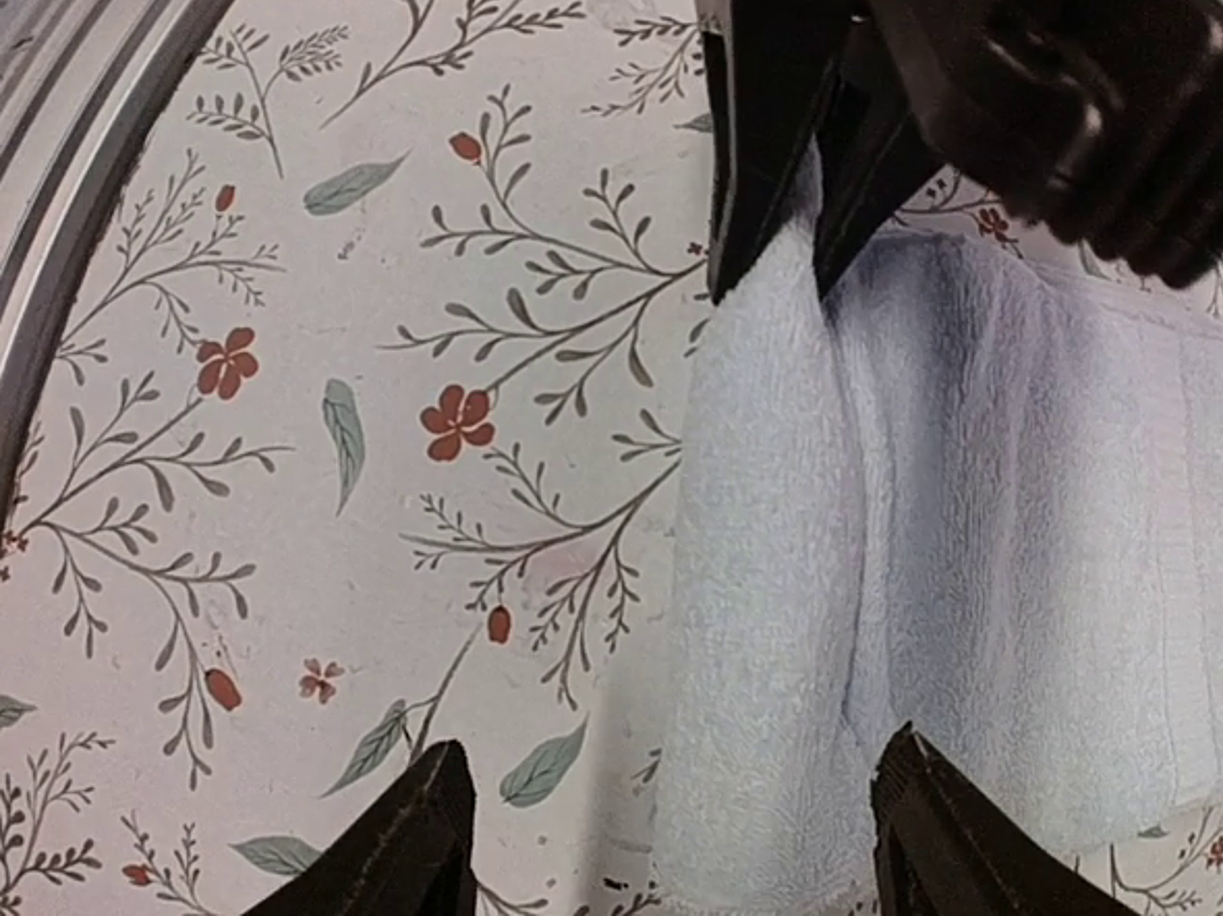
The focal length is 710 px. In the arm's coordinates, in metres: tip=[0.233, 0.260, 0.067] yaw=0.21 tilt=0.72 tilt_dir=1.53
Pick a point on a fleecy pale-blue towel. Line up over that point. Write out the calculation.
Fleecy pale-blue towel: at (987, 510)
Going straight down, the gripper lands at: (616, 710)
Gap right in the picture ≈ 0.095 m
Gap up in the picture ≈ 0.044 m
Picture right, in the arm's axes = (cos(yaw), sin(yaw)) = (cos(0.21), sin(0.21)) = (0.978, 0.208)
Picture up, in the arm's axes = (-sin(yaw), cos(yaw)) = (-0.208, 0.978)
Move = gap right * picture right + gap up * picture up = 0.095 * (0.978, 0.208) + 0.044 * (-0.208, 0.978) = (0.084, 0.063) m
Target = tip + move = (0.233, 0.260) + (0.084, 0.063) = (0.317, 0.323) m
Length of the move = sqrt(0.084^2 + 0.063^2) = 0.105 m
Already lined up (within 0.02 m)? 0.105 >= 0.02, so no
